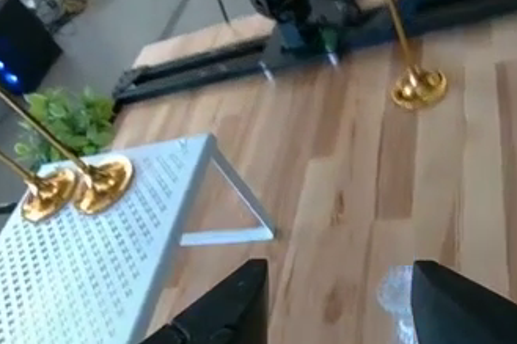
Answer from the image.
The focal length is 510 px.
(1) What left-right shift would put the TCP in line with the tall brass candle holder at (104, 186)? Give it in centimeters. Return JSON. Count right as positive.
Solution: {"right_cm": -18.8}
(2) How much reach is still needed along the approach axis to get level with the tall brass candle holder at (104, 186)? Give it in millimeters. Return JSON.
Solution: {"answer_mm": 360}
